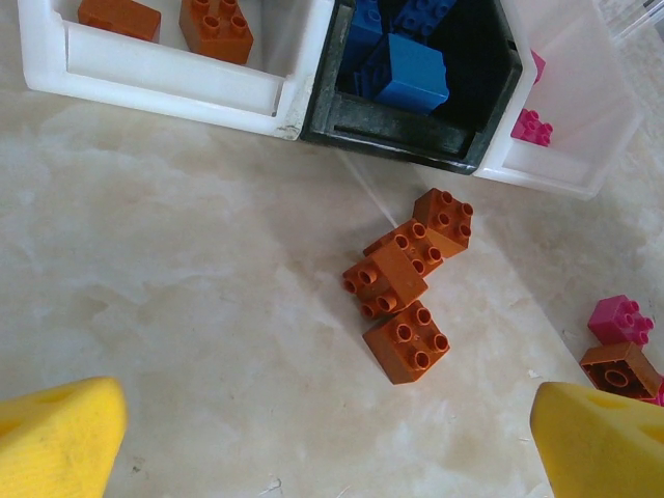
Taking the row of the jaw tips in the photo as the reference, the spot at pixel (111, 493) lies below it.
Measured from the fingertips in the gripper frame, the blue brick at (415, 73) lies 1.9 inches to the right, 2.5 inches up and 7.1 inches forward.
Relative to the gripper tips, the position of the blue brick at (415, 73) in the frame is higher.
